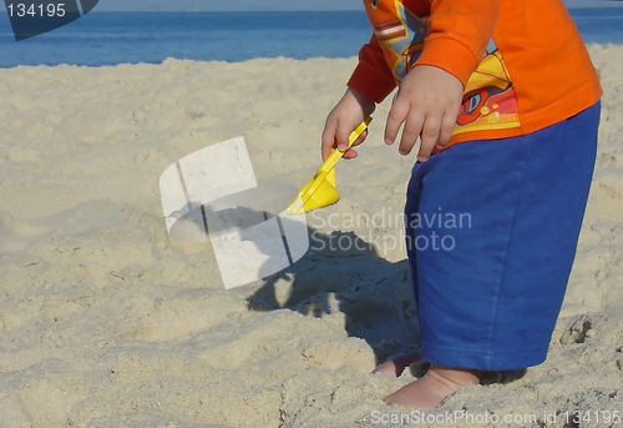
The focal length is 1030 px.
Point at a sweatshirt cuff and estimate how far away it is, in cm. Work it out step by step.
Pixel: (449, 58)
Endpoints: (424, 48), (476, 68)
Apparent size = √((476 − 424)² + (68 − 48)²) = 56 px
Physical size ≈ 6.5 cm
Depth = focal length × physical size ÷ apparent size = 1030 × 6.5 ÷ 56 = 119.6 cm
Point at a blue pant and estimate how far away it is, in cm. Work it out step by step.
Pixel: (497, 243)
Endpoints: (452, 366), (537, 131)
Apparent size = √((537 − 452)² + (366 − 131)²) = 250 px
Physical size ≈ 32.6 cm
Depth = focal length × physical size ÷ apparent size = 1030 × 32.6 ÷ 250 = 134.3 cm
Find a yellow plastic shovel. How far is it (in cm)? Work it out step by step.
Pixel: (324, 180)
Endpoints: (298, 214), (369, 116)
Apparent size = √((369 − 298)² + (214 − 116)²) = 121 px
Physical size ≈ 16.3 cm
Depth = focal length × physical size ÷ apparent size = 1030 × 16.3 ÷ 121 = 138.8 cm
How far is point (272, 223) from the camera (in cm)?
203.0
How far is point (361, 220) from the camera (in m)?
2.085
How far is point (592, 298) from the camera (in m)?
1.653
